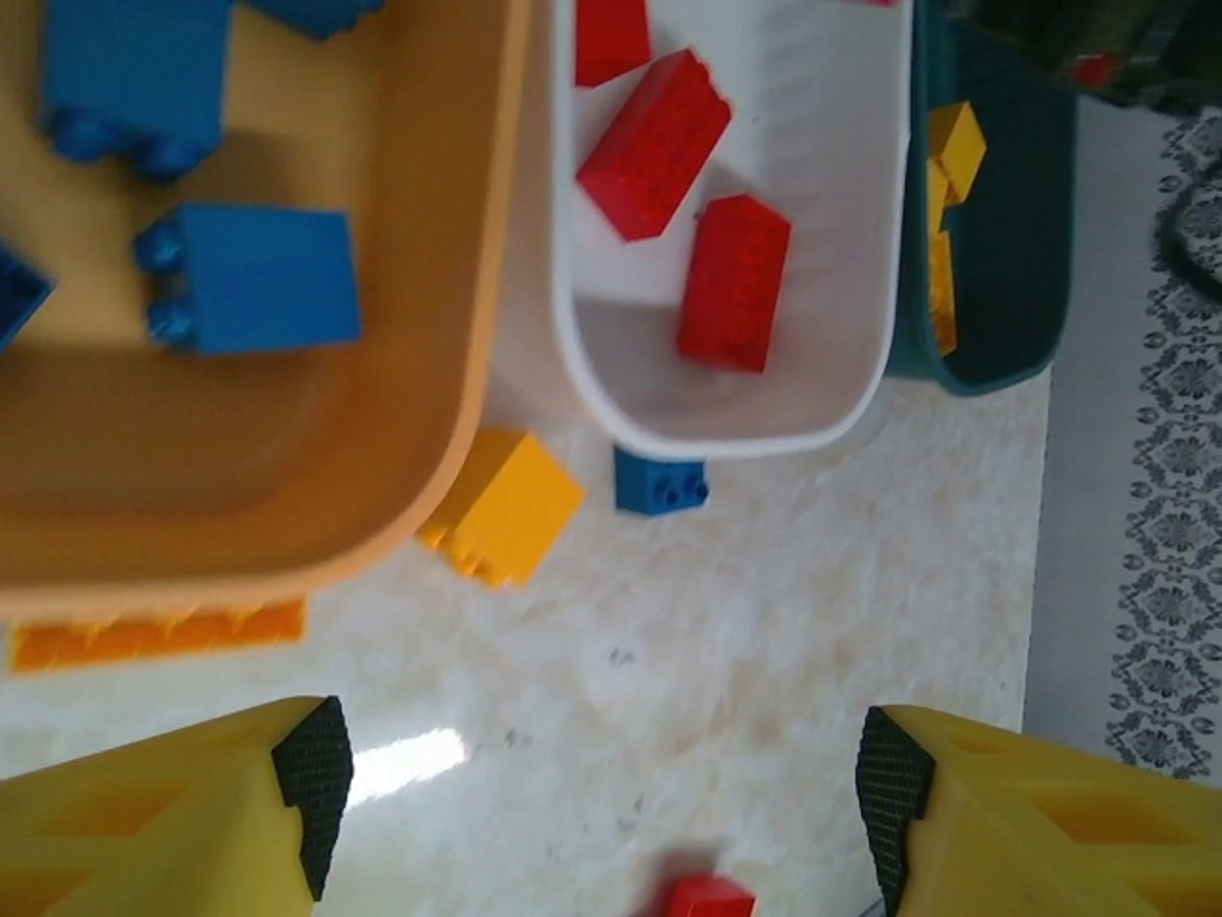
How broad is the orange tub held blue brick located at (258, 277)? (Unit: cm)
3.2 centimeters.
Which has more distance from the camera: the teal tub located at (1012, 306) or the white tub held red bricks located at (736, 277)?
The teal tub.
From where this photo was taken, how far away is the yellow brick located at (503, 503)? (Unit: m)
0.224 meters.
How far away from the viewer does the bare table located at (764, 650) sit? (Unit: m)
0.368 meters.
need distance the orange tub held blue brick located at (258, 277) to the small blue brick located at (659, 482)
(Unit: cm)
15.8 centimeters.
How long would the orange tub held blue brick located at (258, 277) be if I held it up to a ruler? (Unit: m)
0.045 meters.
